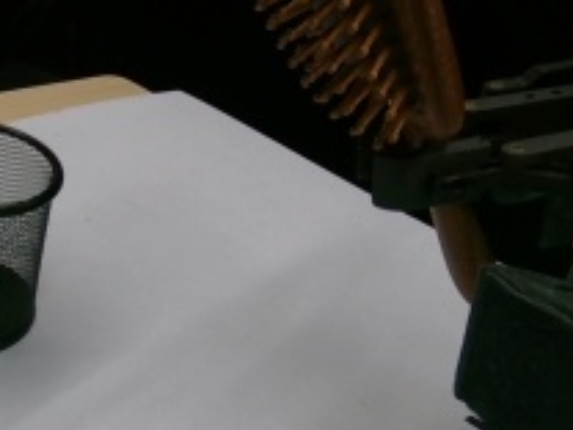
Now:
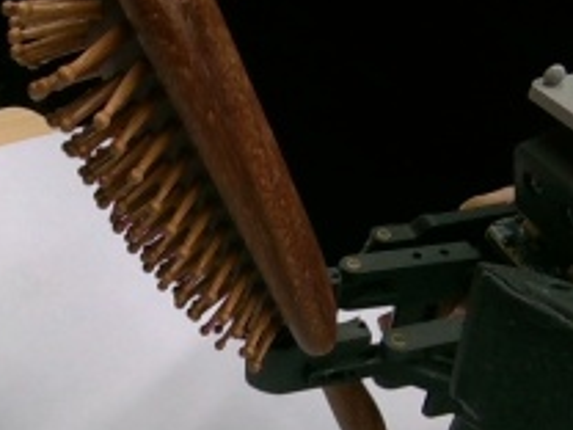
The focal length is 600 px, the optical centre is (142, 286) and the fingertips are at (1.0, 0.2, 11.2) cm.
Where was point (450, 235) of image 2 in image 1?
[562, 79]
